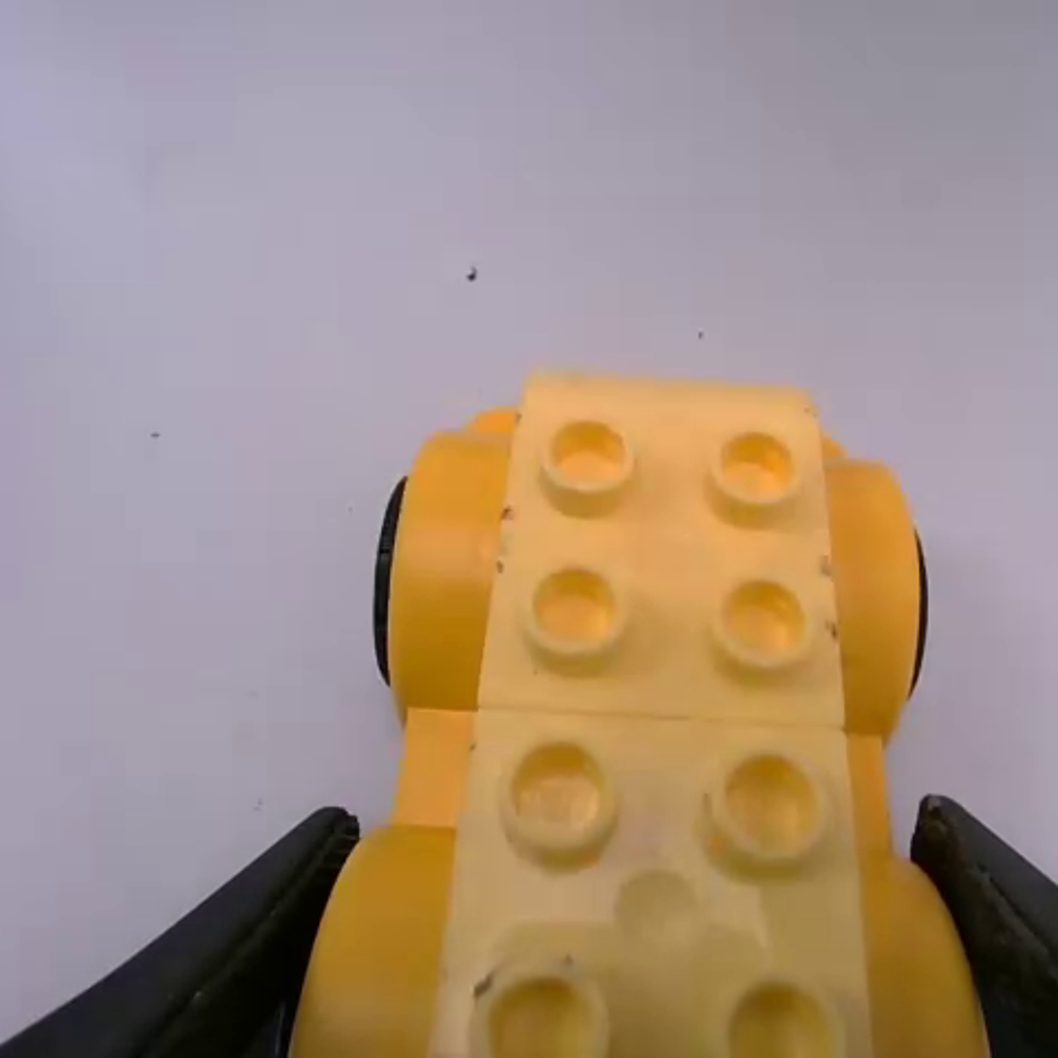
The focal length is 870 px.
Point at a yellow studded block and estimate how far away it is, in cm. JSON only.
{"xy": [660, 589], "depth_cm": 7.2}
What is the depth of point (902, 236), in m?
0.167
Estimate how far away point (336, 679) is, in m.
0.113
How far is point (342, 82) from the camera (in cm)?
17.4
